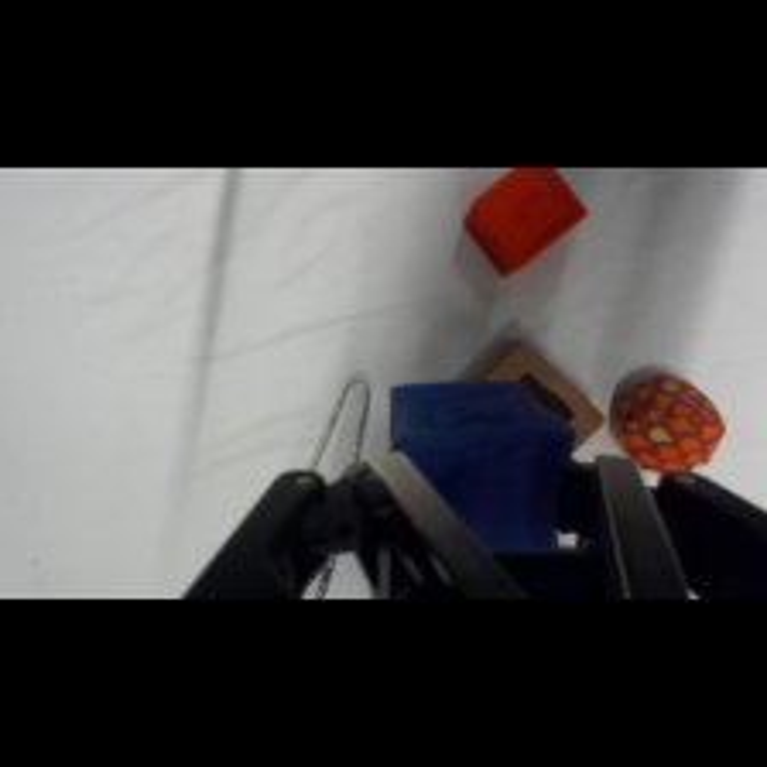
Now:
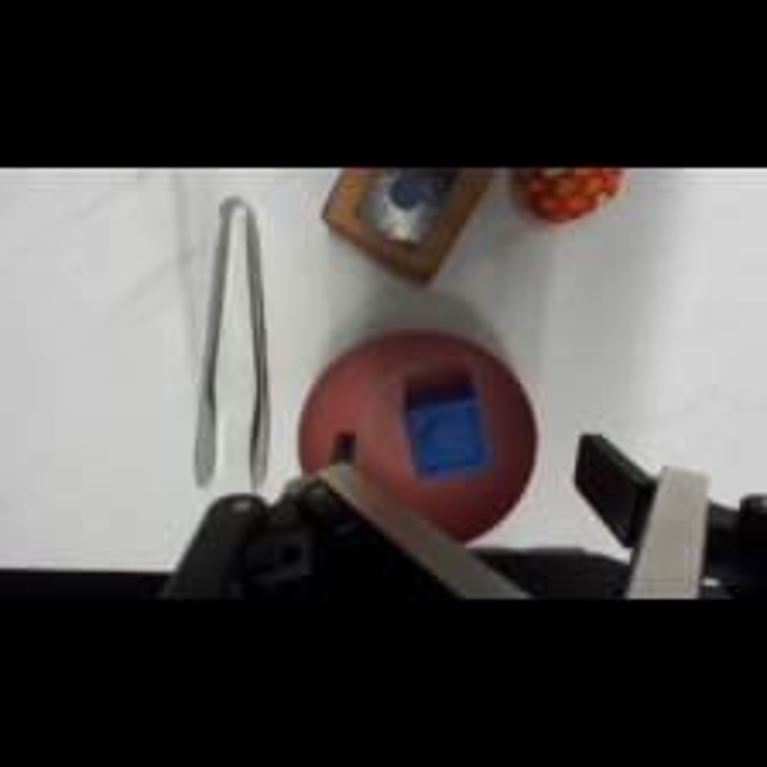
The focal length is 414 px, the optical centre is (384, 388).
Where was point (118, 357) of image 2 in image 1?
[205, 486]
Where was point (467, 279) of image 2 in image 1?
hidden
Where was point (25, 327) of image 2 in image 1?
[127, 440]
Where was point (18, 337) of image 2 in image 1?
[117, 447]
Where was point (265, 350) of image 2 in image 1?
hidden
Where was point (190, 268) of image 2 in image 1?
[298, 424]
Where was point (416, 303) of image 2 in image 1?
hidden
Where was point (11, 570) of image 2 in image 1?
out of view
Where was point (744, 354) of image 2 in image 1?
out of view
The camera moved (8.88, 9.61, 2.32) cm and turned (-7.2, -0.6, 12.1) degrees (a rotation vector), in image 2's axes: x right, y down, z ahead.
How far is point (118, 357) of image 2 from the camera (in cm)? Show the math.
Same point in image 1: (205, 486)
Lens distortion: small
With the camera's turn undone = (205, 486) rotated by (7.2, 0.6, -12.1) degrees = (233, 466)
Parallax in x = 233 − 118 = 115 px
Pixels from centre = 233 − 384 = -151 px
Depth = (focal length × move right − pixels from centre × move ahead) / parallax = (414 × 8.88 − (-151) × 2.32) / 115 = (3676.32 − (-350.32)) / 115 = 4026.64 / 115 = 35.0 cm
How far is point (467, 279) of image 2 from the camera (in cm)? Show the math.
Same point in image 1: hidden, so can't triangulate
Estimated depth ≈ 32.6 cm
